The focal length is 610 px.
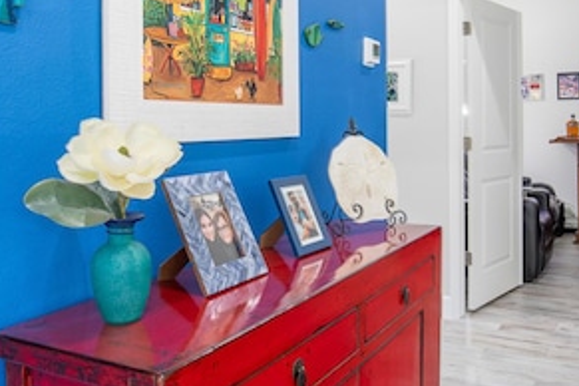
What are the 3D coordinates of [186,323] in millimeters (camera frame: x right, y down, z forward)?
(-189, 237, 1200)

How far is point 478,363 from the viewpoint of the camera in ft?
10.7

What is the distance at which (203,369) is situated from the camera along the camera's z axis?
1.06 m

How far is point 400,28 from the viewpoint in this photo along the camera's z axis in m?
3.99

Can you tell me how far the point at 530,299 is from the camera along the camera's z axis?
431 centimetres

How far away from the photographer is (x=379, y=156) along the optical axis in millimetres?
2011

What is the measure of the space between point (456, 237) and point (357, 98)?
177 centimetres

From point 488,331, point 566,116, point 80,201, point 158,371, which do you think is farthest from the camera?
point 566,116

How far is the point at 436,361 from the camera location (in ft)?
7.13

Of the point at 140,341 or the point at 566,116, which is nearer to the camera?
the point at 140,341

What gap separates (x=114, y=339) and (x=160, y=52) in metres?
0.69

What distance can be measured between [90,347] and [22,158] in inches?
15.8

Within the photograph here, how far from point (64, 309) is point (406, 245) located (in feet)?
3.16

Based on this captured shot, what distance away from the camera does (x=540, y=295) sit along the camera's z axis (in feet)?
14.4

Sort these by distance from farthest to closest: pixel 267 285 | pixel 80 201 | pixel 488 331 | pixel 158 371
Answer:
1. pixel 488 331
2. pixel 267 285
3. pixel 80 201
4. pixel 158 371

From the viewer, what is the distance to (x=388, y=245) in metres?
1.83

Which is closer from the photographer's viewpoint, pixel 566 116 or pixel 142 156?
pixel 142 156

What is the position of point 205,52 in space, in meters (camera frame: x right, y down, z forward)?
(-0.22, -0.38, 1.62)

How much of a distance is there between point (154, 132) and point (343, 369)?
2.51 ft

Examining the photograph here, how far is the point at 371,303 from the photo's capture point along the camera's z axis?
1.65m

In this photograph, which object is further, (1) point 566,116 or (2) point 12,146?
(1) point 566,116

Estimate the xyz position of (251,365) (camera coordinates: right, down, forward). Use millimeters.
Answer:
(-65, 311, 1185)

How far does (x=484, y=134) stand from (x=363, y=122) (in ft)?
6.01
